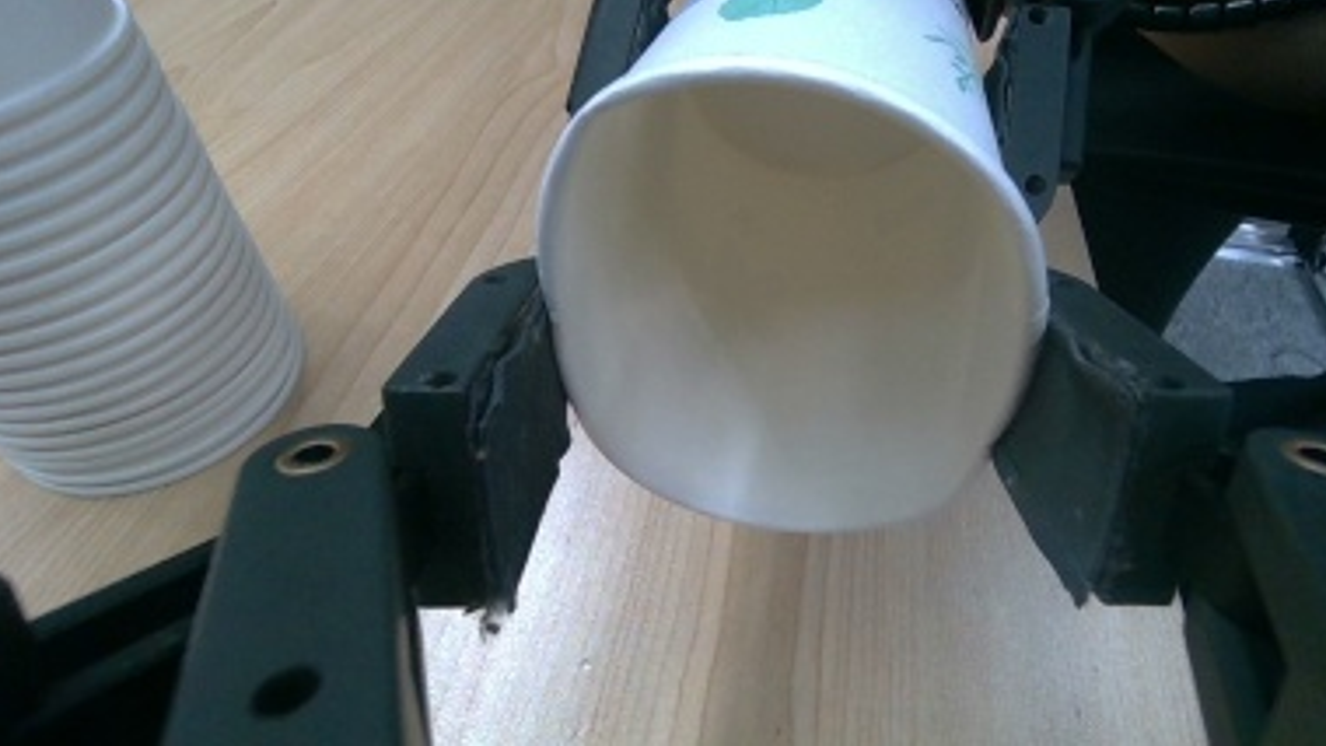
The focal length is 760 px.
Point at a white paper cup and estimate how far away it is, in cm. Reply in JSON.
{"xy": [792, 253], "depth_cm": 11.9}
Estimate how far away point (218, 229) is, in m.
0.179
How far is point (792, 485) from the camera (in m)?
0.105
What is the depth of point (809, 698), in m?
0.161
